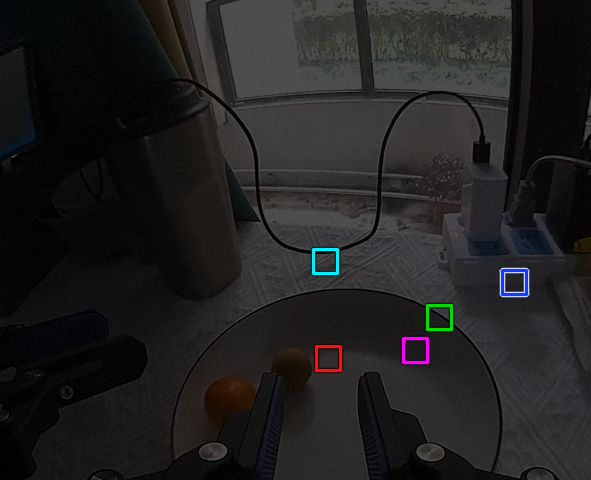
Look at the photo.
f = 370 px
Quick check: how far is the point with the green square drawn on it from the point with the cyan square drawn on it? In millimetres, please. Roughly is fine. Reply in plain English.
The point with the cyan square drawn on it lies at a distance from the point with the green square drawn on it of about 130 millimeters.

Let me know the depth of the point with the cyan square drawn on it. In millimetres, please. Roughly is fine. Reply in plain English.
From the viewpoint of this photo, the point with the cyan square drawn on it is 315 millimeters away.

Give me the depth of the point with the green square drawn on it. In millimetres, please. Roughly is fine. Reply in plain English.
The point with the green square drawn on it lies at roughly 203 millimeters from the camera.

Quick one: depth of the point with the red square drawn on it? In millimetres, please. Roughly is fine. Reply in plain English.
Seen from the camera, the point with the red square drawn on it lies at a depth of 222 millimeters.

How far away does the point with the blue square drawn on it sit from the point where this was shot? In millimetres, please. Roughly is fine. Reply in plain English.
From the viewpoint of this photo, the point with the blue square drawn on it is 248 millimeters away.

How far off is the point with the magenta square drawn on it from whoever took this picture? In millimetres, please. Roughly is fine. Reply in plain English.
In this image, the depth of the point with the magenta square drawn on it is roughly 207 millimeters.

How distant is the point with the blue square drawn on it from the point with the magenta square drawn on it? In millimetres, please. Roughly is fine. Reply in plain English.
A string stretched from the point with the magenta square drawn on it to the point with the blue square drawn on it would measure 112 millimeters.

